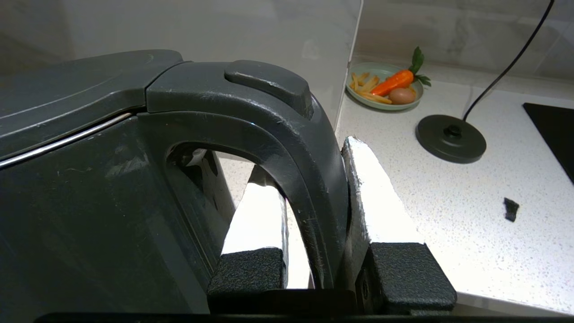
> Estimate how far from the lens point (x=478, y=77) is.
0.771 m
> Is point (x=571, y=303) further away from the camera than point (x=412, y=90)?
no
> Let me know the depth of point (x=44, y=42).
0.449 m
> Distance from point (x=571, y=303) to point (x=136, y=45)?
0.720 m
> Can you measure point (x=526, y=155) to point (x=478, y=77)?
0.273 m
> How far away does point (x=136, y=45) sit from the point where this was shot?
0.424 m
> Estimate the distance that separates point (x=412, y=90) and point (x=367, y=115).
0.128 m
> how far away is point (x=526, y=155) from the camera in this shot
0.605 m
